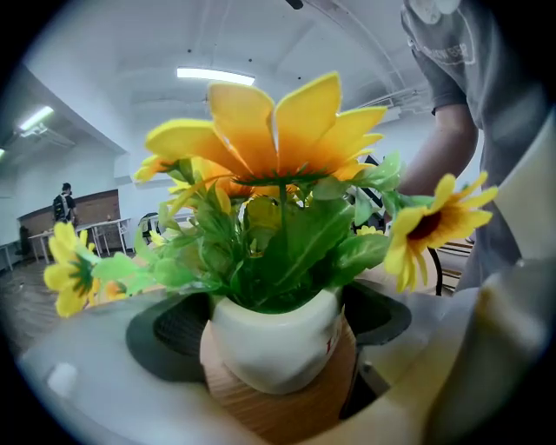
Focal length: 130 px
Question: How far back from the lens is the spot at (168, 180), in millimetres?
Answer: 2398mm or so.

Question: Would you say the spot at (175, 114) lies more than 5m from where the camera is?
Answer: no

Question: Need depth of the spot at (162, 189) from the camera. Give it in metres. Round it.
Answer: Close to 2.36m.

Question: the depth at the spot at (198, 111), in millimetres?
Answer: About 2314mm.

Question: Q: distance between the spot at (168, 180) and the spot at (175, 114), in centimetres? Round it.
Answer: Roughly 159cm in a straight line.

